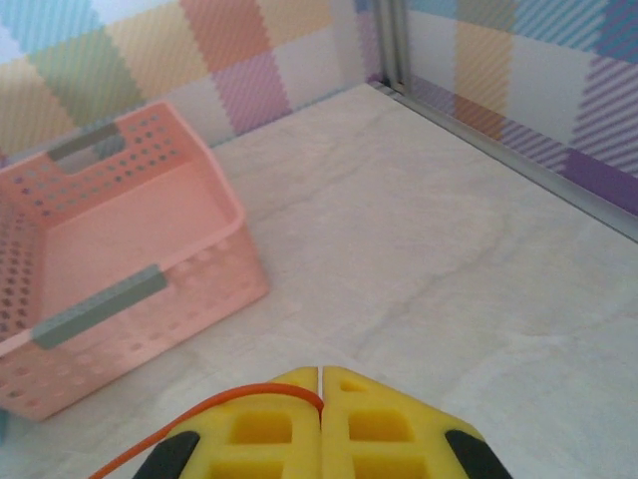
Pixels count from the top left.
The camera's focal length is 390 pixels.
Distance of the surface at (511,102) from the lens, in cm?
42.1 cm
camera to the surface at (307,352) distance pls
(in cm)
26.9 cm
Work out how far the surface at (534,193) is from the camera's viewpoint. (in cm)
32.5 cm
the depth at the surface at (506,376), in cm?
22.7 cm
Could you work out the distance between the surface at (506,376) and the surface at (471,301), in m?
0.055 m
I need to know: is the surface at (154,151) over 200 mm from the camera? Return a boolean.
true
